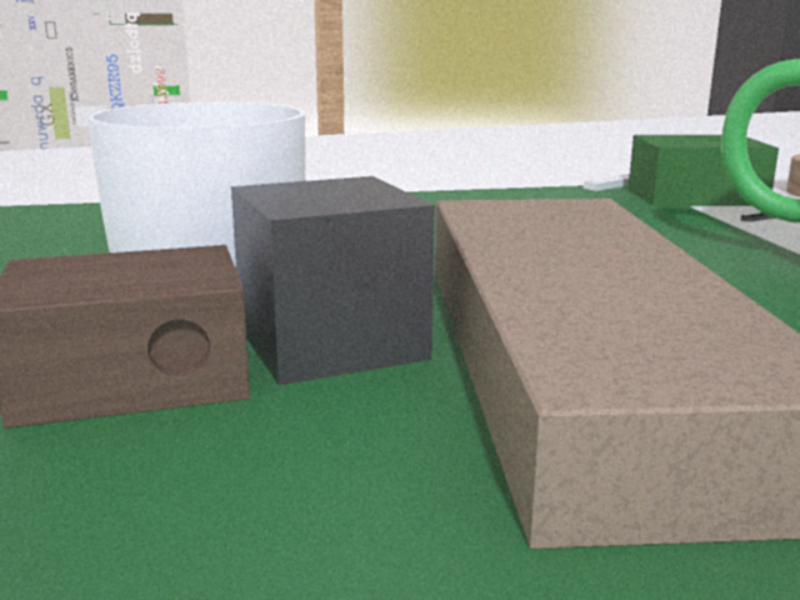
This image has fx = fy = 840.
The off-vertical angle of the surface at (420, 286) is 0 deg.
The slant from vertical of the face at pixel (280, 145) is 1 deg.
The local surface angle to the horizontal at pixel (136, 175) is 88 deg.
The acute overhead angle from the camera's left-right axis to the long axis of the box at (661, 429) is 86 deg.
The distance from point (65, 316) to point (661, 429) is 140 mm.
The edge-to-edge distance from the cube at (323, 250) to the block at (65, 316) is 4 mm.
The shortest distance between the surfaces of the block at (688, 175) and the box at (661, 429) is 130 mm.
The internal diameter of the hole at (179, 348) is 16 mm.
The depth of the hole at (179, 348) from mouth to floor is 5 mm.
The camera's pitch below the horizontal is 19 deg.
